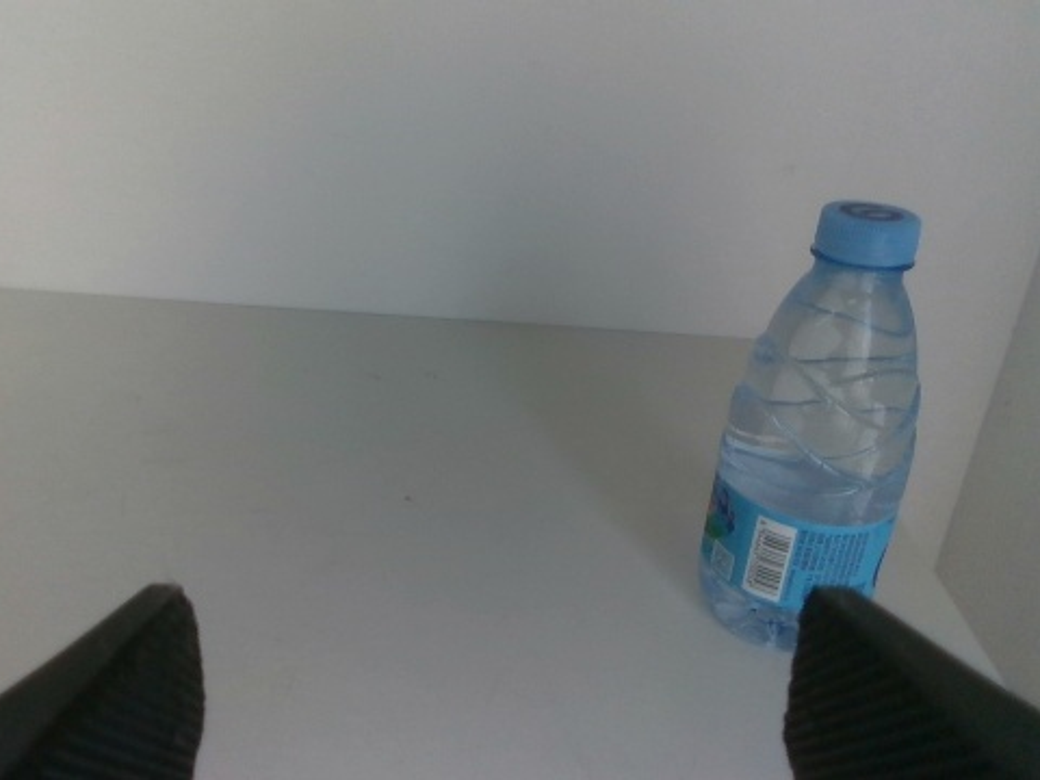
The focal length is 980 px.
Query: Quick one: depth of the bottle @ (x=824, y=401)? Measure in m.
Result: 0.332 m
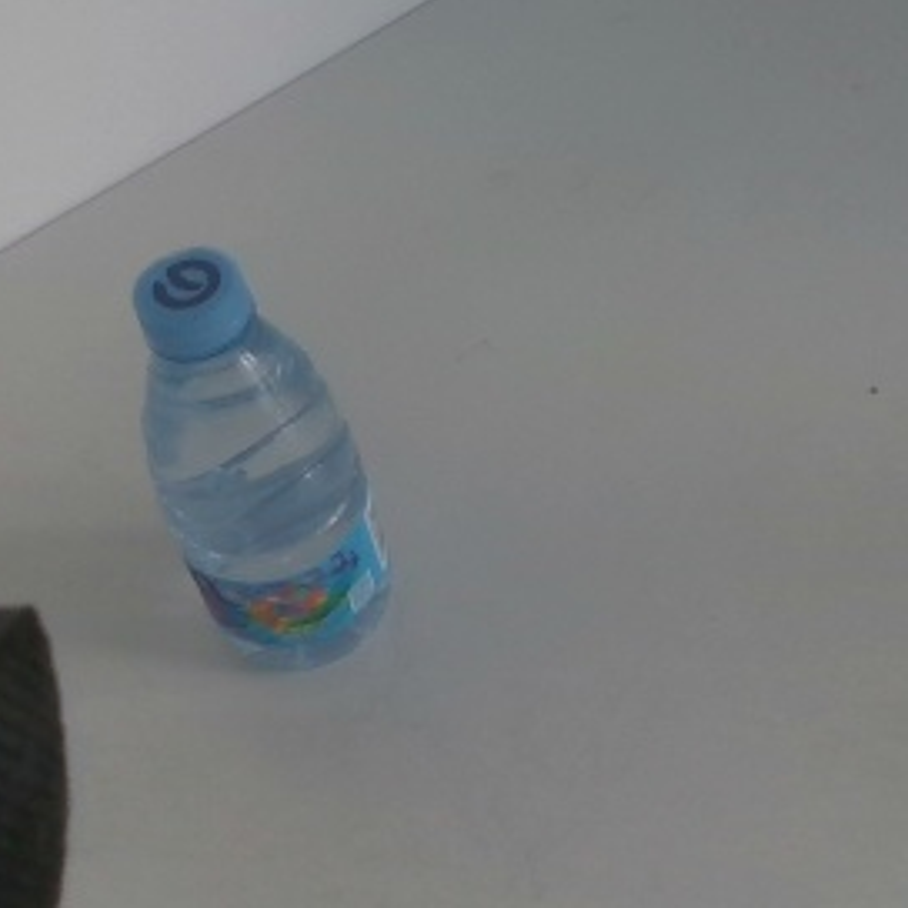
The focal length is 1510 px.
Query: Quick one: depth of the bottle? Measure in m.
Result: 0.452 m
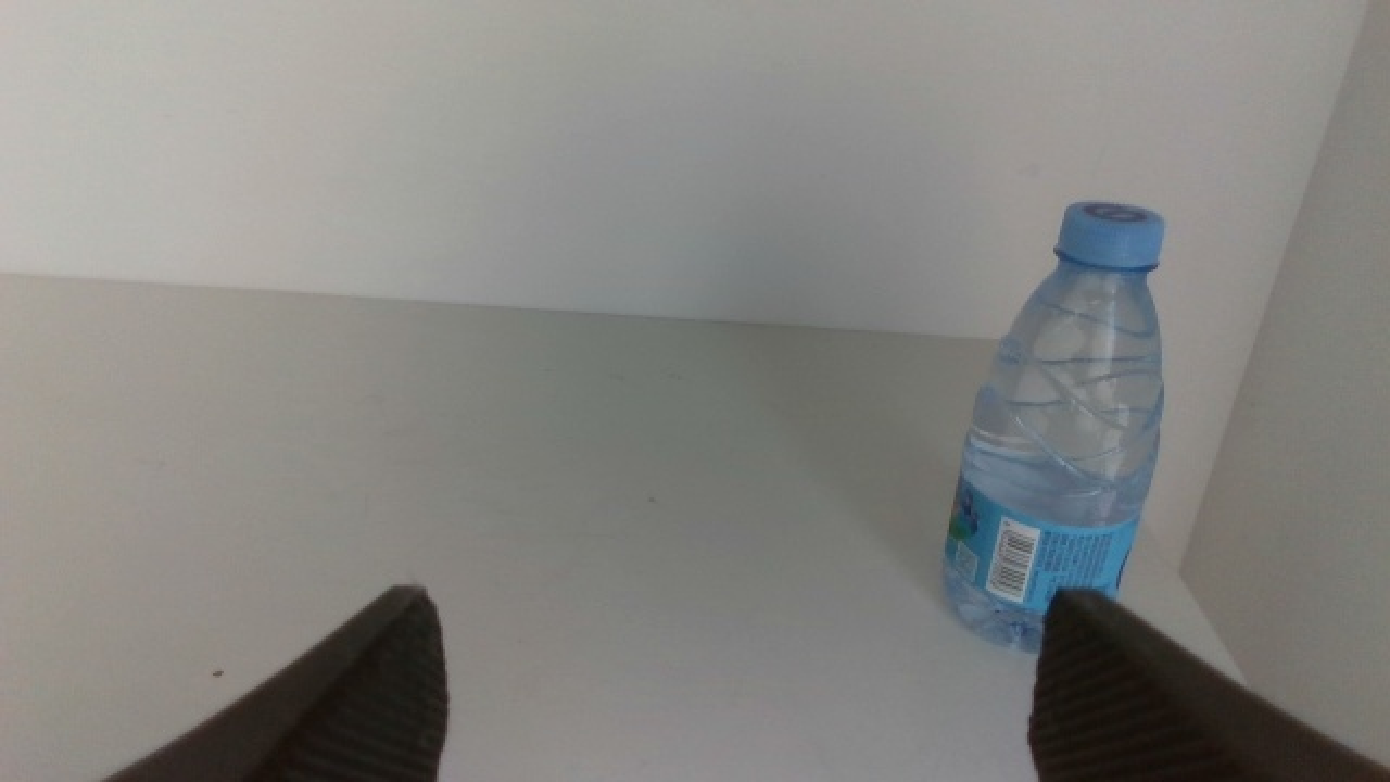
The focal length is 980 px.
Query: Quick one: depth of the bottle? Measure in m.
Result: 0.338 m
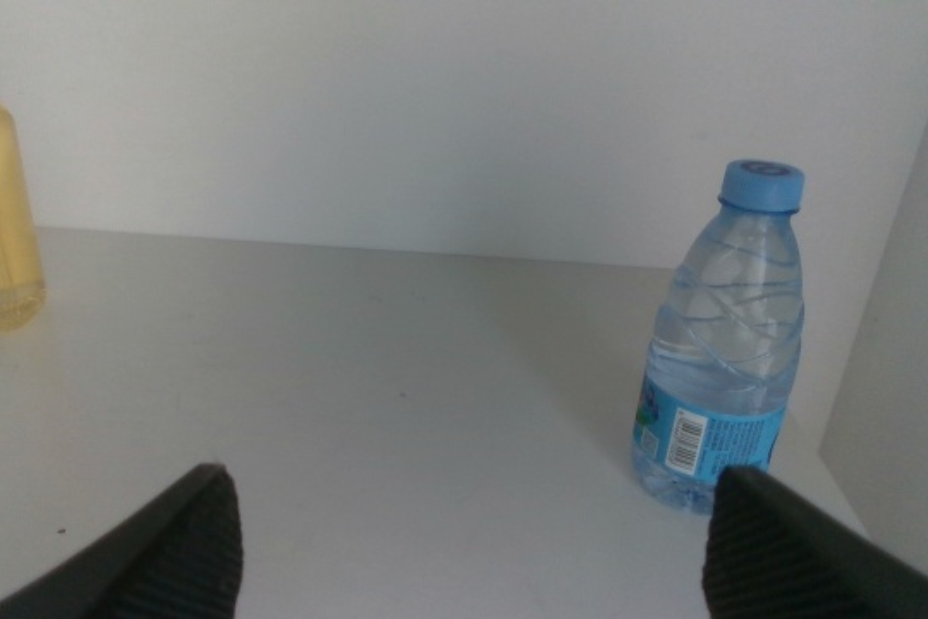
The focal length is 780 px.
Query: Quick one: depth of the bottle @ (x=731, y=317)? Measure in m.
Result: 0.334 m
